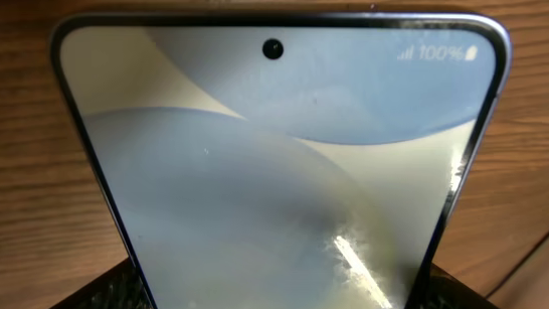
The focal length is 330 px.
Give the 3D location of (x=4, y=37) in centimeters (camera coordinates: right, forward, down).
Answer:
(-9.6, 11.9, -4.2)

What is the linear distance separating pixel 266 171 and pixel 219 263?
0.03 m

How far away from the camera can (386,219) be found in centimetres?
7.0

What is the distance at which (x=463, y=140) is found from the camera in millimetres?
57

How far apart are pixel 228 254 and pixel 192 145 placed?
31 millimetres

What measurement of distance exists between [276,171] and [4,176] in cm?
13.6

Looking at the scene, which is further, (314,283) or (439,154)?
(314,283)

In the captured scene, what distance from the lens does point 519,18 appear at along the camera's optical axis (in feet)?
0.68

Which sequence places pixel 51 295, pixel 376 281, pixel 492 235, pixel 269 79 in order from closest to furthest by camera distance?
1. pixel 269 79
2. pixel 376 281
3. pixel 51 295
4. pixel 492 235

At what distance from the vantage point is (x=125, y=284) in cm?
7.9

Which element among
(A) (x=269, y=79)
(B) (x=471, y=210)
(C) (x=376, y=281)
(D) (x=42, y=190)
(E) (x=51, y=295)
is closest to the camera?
(A) (x=269, y=79)

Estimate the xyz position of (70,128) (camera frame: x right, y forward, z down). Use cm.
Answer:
(-8.6, 14.0, -1.1)

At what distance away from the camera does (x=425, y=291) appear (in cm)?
8.3

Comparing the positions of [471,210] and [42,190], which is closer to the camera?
[42,190]

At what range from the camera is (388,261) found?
77 mm

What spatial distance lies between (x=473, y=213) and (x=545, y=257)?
223mm

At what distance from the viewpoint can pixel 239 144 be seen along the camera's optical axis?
0.06 m

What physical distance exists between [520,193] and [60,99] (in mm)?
377

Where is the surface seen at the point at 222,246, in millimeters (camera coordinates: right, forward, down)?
(-12, 78, 22)

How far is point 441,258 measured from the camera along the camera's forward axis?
30.8cm

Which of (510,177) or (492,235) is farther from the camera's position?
(492,235)

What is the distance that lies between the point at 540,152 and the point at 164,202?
346 mm

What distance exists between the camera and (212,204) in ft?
0.23
